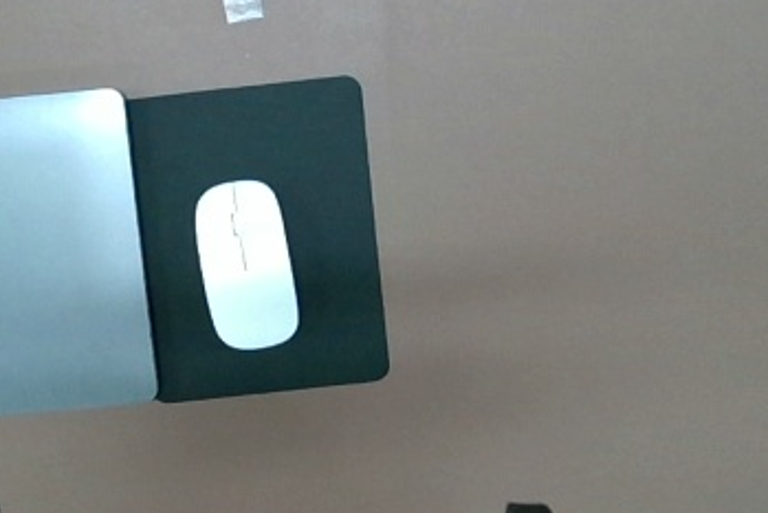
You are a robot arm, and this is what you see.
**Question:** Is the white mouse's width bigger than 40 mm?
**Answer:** Yes.

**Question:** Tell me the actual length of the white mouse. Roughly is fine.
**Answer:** 112 mm.

